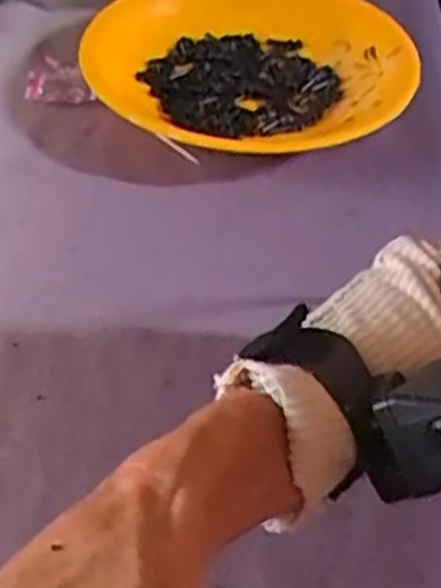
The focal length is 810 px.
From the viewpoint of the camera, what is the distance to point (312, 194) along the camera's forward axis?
1.768ft

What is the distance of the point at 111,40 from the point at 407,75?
0.729ft

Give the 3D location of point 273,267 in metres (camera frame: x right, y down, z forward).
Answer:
(0.033, -0.016, 0.503)

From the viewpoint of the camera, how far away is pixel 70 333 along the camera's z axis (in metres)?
0.455

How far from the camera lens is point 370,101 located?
604mm

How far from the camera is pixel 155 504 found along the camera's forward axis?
8.61 inches

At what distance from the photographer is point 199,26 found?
0.669 m

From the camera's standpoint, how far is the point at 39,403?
42.1cm

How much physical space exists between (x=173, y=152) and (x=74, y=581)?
1.339ft

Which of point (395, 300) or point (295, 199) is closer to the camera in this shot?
point (395, 300)

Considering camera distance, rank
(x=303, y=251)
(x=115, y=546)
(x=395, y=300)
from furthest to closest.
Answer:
1. (x=303, y=251)
2. (x=395, y=300)
3. (x=115, y=546)

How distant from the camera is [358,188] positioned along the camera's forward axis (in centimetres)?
56.0

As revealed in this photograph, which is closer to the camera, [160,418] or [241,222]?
[160,418]

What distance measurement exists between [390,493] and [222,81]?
42.7cm

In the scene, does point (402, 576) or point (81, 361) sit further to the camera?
point (81, 361)

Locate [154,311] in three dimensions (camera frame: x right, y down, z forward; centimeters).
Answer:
(-3.8, 1.0, 46.8)

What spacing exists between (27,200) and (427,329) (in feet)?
0.999

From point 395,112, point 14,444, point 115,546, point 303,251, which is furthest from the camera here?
point 395,112

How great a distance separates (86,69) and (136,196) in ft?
0.359

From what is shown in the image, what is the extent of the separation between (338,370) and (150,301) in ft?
0.643

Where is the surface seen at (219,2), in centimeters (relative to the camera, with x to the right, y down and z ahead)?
(-0.1, -23.9, 66.8)

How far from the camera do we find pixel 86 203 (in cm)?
53.6

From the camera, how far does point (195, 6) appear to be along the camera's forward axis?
26.30 inches
